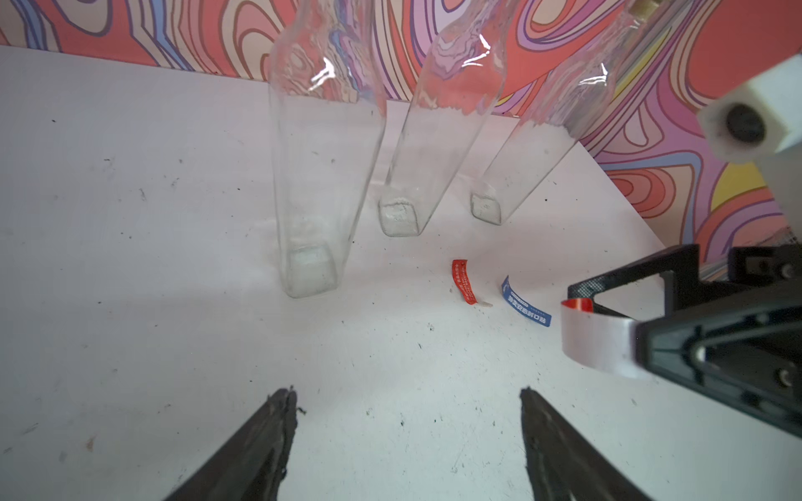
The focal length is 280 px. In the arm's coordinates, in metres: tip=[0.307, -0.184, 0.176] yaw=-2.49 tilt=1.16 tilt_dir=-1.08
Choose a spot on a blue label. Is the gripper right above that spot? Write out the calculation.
Blue label: pixel (527, 310)
Going straight down, the gripper lands at: (331, 446)
Offset right in the picture ≈ 0.219 m
Offset up in the picture ≈ 0.136 m
Picture right, in the arm's axes = (cos(yaw), sin(yaw)) = (cos(-2.49), sin(-2.49)) = (-0.795, -0.606)
Picture up, in the arm's axes = (-sin(yaw), cos(yaw)) = (0.606, -0.795)
Move = offset right × picture right + offset up × picture up = 0.219 × (-0.795, -0.606) + 0.136 × (0.606, -0.795) = (-0.092, -0.241) m
Goal = tip + move = (0.307, -0.184) + (-0.092, -0.241) = (0.215, -0.425) m
Length of the move = √((-0.092)² + (-0.241)²) = 0.258 m
Lined up (within 0.02 m)? 0.258 ≥ 0.02, so no
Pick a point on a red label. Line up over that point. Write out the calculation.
Red label: pixel (460, 263)
Going straight down, the gripper lands at: (331, 446)
Offset right in the picture ≈ 0.130 m
Offset up in the picture ≈ 0.180 m
Picture right, in the arm's axes = (cos(yaw), sin(yaw)) = (cos(-2.49), sin(-2.49)) = (-0.795, -0.606)
Picture up, in the arm's axes = (-sin(yaw), cos(yaw)) = (0.606, -0.795)
Move = offset right × picture right + offset up × picture up = 0.130 × (-0.795, -0.606) + 0.180 × (0.606, -0.795) = (0.006, -0.222) m
Goal = tip + move = (0.307, -0.184) + (0.006, -0.222) = (0.313, -0.406) m
Length of the move = √(0.006² + (-0.222)²) = 0.222 m
Already lined up (within 0.02 m)? 0.222 ≥ 0.02, so no
